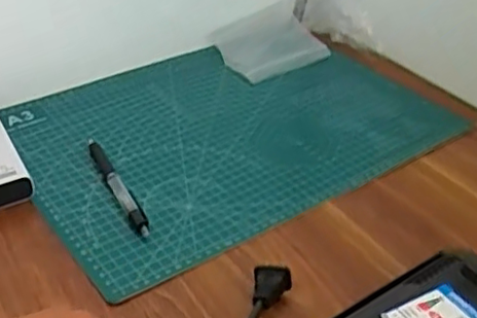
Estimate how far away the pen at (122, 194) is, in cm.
59.2
